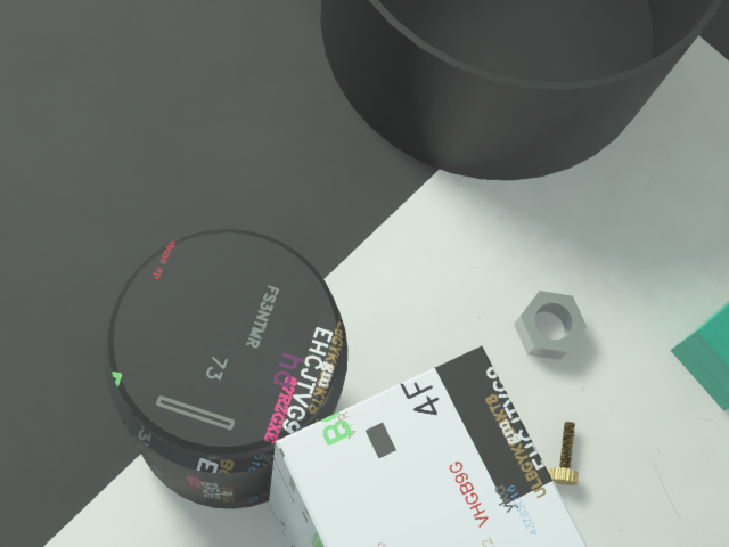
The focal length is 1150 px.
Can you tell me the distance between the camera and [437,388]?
317 mm

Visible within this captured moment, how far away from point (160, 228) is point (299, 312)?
155mm

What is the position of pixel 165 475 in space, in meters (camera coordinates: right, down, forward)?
(-0.073, 0.075, 0.425)

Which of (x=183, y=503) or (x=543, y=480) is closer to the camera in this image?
(x=543, y=480)

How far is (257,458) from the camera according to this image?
0.37 m

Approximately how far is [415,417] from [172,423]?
86mm

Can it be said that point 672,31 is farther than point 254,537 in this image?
Yes

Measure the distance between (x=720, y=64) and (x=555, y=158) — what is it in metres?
0.11

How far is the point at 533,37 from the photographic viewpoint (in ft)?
1.80

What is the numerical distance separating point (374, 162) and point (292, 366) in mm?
181

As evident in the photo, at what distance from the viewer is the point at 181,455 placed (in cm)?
37.2

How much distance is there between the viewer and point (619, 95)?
0.46 metres

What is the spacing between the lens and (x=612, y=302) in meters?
0.51

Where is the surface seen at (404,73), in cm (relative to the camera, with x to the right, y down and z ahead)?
(1.6, -8.1, 46.3)

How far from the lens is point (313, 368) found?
0.37m

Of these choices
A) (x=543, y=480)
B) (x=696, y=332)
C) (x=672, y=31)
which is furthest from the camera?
(x=672, y=31)

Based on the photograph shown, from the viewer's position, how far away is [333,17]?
49.8cm

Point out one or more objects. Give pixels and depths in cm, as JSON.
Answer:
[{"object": "jar", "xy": [223, 361], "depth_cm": 36.5}, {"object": "bolt", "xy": [565, 462], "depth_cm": 48.1}, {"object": "nut", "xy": [563, 312], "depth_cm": 50.2}]
